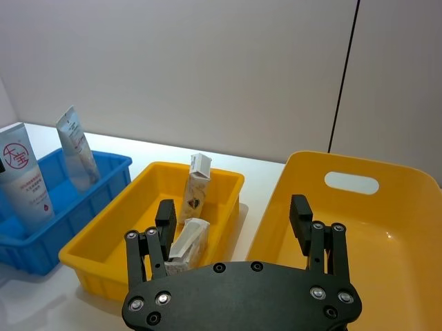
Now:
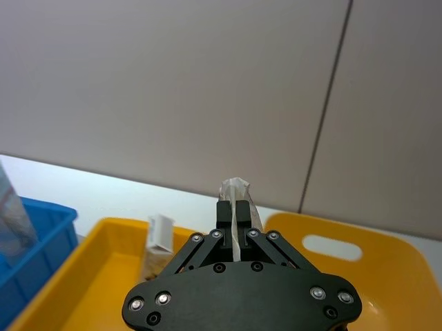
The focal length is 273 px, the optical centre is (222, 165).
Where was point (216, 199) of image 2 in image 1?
[247, 158]
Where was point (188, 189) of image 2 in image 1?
[222, 152]
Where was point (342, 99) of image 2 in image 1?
[359, 53]
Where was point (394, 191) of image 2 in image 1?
[414, 141]
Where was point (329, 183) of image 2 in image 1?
[351, 137]
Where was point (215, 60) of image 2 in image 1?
[243, 27]
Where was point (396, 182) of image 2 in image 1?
[416, 131]
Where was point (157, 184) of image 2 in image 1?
[194, 148]
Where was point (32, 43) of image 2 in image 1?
[92, 28]
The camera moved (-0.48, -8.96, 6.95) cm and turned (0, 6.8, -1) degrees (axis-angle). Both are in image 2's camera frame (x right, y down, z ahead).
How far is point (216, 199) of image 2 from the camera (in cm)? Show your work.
Match in image 1: (247, 158)
Lens distortion: small
Corrected for the turn = (247, 158) rotated by (0, -6.8, 1) degrees = (215, 158)
Disparity in y = 158 − 199 = -41 px
Pixels from centre = 158 − 165 = -7 px
Depth = (focal length × move down − pixels from centre × move ahead) ÷ disparity = (273 × (-8.96) − (-7) × 6.95) ÷ (-41) = (-2446.08 − (-48.65)) ÷ (-41) = -2397.43 ÷ (-41) = 58.5 cm
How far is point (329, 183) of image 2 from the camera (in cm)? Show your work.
Match in image 1: (351, 137)
Lens distortion: small
Corrected for the turn = (351, 137) rotated by (0, -6.8, 1) degrees = (314, 140)
Disparity in y = 140 − 183 = -43 px
Pixels from centre = 140 − 165 = -25 px
Depth = (focal length × move down − pixels from centre × move ahead) ÷ disparity = (273 × (-8.96) − (-25) × 6.95) ÷ (-43) = (-2446.08 − (-173.75)) ÷ (-43) = -2272.33 ÷ (-43) = 52.8 cm
